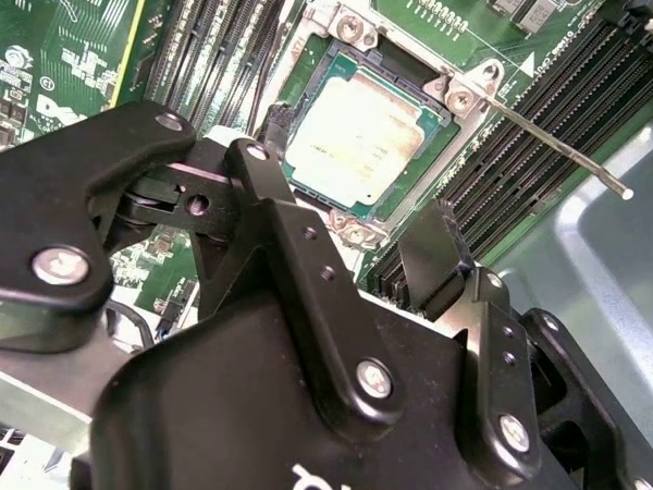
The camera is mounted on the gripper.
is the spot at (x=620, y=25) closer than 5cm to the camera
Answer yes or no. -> No.
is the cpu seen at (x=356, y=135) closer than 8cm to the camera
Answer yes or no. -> No.
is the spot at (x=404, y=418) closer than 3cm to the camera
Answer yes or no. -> No.
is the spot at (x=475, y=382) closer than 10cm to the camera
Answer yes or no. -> Yes.
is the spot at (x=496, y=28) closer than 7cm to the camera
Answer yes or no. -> No.
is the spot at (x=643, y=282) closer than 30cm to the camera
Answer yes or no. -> Yes.
